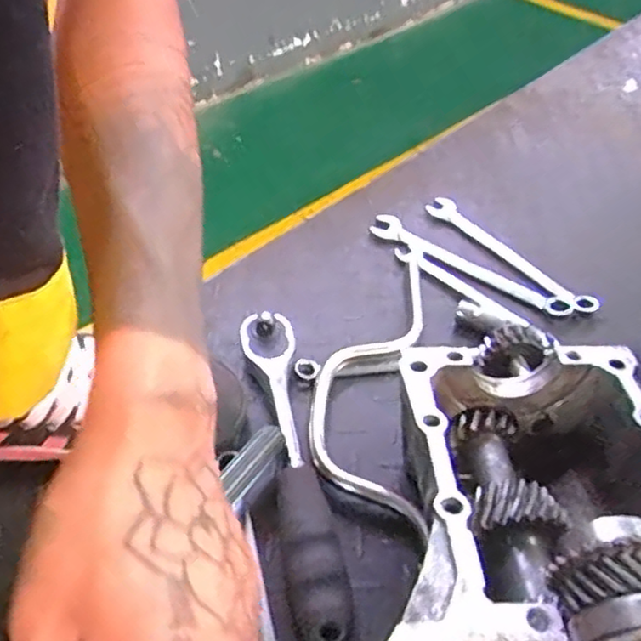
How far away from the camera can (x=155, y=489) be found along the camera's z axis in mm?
232

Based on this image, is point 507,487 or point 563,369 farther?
point 563,369

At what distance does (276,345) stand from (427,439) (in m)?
0.188

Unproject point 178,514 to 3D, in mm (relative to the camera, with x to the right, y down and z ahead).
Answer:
(-51, 70, 234)

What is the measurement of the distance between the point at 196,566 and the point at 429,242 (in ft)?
1.451

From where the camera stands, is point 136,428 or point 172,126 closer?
point 136,428

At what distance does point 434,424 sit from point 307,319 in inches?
8.51

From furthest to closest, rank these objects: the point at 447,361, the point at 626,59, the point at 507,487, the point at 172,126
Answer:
1. the point at 626,59
2. the point at 447,361
3. the point at 507,487
4. the point at 172,126

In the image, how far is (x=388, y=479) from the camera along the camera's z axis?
0.432 m

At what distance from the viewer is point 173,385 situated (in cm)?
25.0

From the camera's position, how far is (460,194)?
0.666m

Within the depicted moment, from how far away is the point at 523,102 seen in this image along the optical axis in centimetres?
87.0

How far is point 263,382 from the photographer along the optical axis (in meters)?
0.468

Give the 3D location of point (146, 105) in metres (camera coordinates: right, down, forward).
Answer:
(-0.079, -0.098, 0.294)

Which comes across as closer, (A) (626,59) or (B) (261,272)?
(B) (261,272)

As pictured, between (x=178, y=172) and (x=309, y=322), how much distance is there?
0.249 meters

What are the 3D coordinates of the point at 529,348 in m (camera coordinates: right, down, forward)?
(0.145, 0.020, 0.449)

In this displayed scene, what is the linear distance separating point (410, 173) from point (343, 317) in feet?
0.785

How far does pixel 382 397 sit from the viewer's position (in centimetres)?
49.1

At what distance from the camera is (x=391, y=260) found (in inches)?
23.47

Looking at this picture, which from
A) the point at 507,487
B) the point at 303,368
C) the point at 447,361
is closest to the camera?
the point at 507,487

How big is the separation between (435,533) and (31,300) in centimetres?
19.5

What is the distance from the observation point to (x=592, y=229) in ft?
2.808
